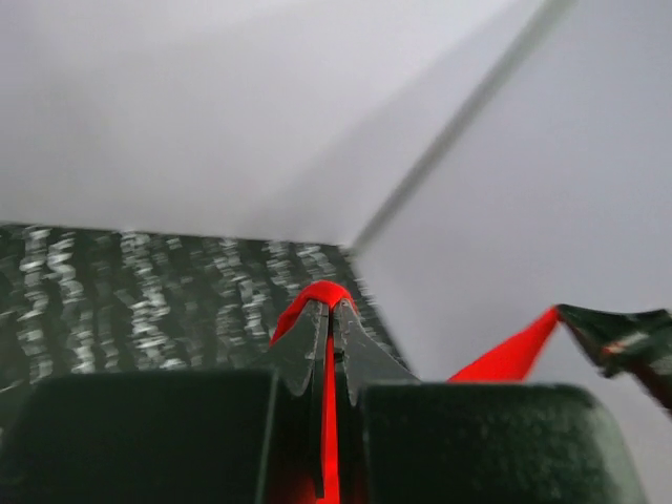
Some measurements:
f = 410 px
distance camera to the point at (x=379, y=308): 113 centimetres
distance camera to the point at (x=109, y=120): 65 centimetres
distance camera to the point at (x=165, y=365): 69 centimetres
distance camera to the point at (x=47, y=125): 61 centimetres
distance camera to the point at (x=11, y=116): 58 centimetres
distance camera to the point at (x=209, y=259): 91 centimetres
